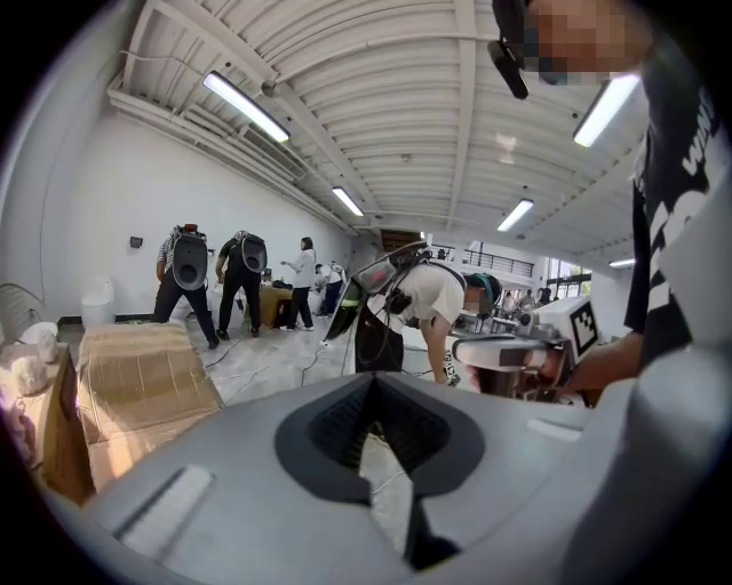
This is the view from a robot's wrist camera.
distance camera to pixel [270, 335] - 2.21 meters
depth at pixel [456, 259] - 3.92 meters
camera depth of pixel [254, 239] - 1.75 meters
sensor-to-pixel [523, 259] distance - 4.00 meters
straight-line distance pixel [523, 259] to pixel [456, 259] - 2.36 meters
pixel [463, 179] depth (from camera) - 2.15 meters
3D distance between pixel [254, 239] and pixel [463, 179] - 3.01 meters
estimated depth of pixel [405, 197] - 3.19 meters
